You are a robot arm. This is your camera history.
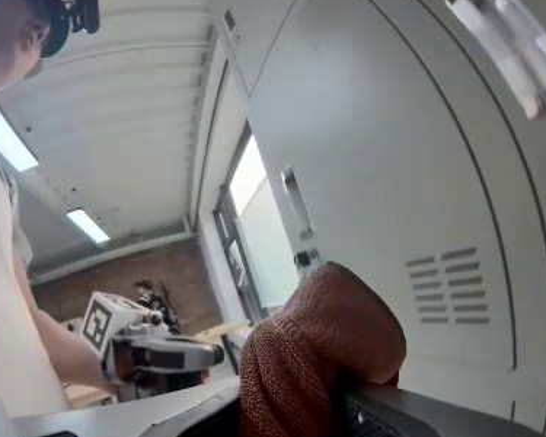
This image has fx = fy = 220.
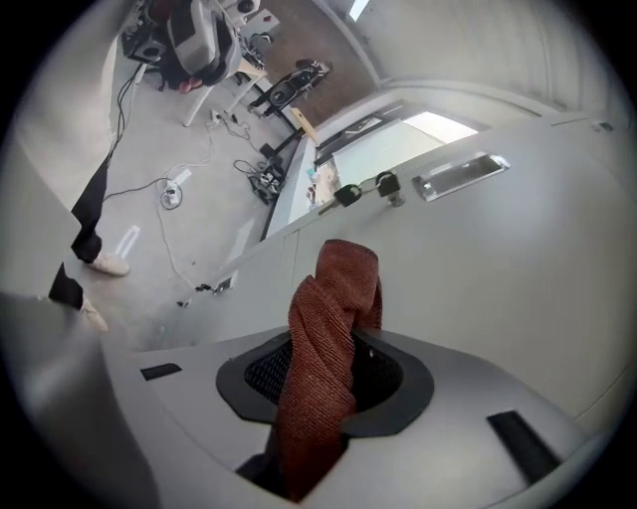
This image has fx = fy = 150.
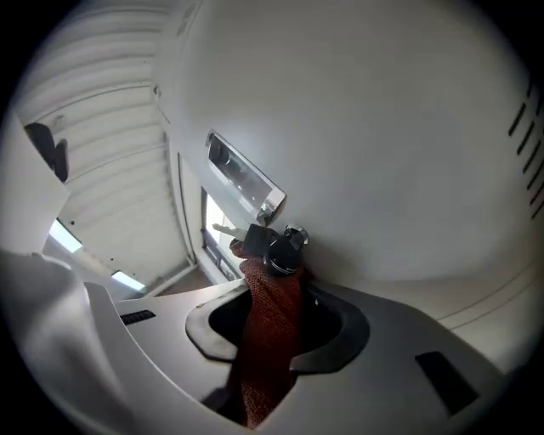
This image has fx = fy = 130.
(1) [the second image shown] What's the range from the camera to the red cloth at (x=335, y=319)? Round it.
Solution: ~0.08 metres
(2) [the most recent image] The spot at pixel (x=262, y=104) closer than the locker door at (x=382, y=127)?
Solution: No
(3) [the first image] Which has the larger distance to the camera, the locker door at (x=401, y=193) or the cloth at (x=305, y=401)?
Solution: The locker door
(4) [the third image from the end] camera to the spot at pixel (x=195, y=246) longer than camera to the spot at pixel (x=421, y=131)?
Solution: Yes
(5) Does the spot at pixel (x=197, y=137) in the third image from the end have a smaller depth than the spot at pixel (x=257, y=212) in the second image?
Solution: No
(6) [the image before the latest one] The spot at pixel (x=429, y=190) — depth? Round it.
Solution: ~0.13 metres
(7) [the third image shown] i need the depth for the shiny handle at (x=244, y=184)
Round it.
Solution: ~0.11 metres
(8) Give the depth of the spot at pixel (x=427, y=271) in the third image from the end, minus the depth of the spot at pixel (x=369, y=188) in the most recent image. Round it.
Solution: 0.11 metres
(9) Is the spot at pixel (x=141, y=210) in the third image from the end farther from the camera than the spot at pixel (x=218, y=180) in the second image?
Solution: Yes
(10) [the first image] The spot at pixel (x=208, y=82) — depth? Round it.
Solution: ~1.70 metres
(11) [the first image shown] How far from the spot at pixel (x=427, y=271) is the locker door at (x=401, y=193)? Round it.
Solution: ~0.07 metres
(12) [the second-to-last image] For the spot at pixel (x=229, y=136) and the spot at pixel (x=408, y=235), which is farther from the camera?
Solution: The spot at pixel (x=229, y=136)
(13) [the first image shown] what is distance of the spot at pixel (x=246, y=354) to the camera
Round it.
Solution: ~0.08 metres
